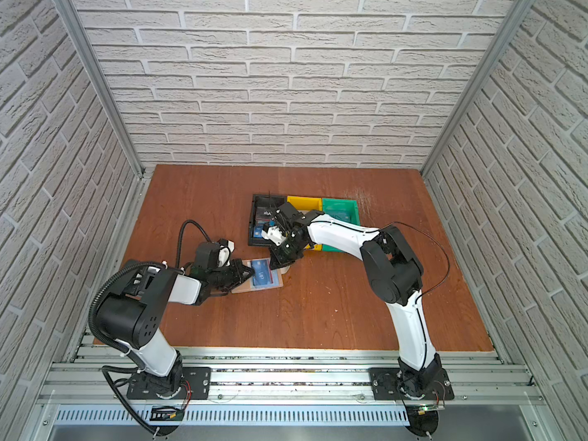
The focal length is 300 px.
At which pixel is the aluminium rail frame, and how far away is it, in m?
(265, 378), 0.789 m
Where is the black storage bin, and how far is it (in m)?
(262, 207), 1.096 m
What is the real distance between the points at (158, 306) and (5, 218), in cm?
41.8
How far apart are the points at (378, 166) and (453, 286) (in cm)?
54.5
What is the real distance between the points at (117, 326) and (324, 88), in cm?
89.9
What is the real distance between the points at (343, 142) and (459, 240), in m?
0.55
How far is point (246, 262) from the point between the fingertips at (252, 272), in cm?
4.6
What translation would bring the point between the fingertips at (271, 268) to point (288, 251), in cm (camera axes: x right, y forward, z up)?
5.0, -10.1, 7.1
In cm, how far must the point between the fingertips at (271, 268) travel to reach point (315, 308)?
18.1
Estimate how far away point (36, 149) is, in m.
0.70
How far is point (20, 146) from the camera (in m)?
0.66
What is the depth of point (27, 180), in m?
0.68
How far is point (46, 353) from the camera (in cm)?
74.9
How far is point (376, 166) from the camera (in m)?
1.27
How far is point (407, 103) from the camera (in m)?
1.06
